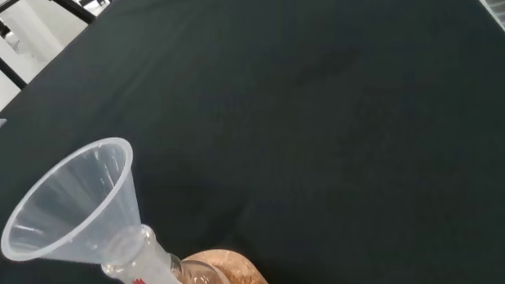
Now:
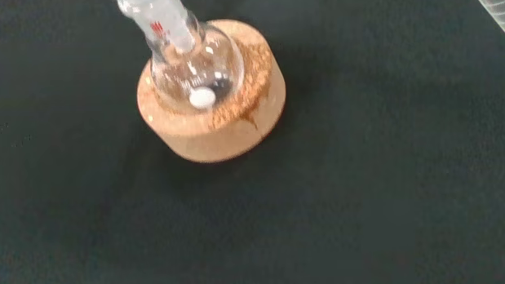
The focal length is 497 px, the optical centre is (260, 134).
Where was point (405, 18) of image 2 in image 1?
[397, 230]
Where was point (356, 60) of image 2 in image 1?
[354, 281]
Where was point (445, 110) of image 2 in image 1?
out of view
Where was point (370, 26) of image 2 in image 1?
[363, 240]
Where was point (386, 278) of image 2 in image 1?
out of view
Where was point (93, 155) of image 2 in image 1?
out of view
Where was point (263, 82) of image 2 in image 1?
out of view
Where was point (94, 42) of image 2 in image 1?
[96, 273]
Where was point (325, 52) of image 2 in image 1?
[321, 272]
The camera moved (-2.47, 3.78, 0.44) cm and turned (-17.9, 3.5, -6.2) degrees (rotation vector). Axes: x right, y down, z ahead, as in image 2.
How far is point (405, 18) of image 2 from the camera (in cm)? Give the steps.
Match in image 1: (397, 230)
Lens distortion: small
Without the rotation = (397, 230) rotated by (17.9, -3.5, 6.2) degrees = (360, 85)
Disparity in y = 85 - 18 = 67 px
Pixels from centre = 85 - 134 = -49 px
Depth = (focal length * move down - pixels from centre * move ahead) / disparity = (497 * 3.78 - (-49) * 0.44) / 67 = (1878.66 - (-21.56)) / 67 = 1900.22 / 67 = 28.4 cm
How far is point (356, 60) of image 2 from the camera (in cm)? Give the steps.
Match in image 1: (354, 281)
Lens distortion: small
Without the rotation = (354, 281) rotated by (17.9, -3.5, 6.2) degrees = (312, 128)
Disparity in y = 128 - 60 = 68 px
Pixels from centre = 128 - 134 = -6 px
Depth = (focal length * move down - pixels from centre * move ahead) / disparity = (497 * 3.78 - (-6) * 0.44) / 68 = (1878.66 - (-2.64)) / 68 = 1881.3 / 68 = 27.7 cm
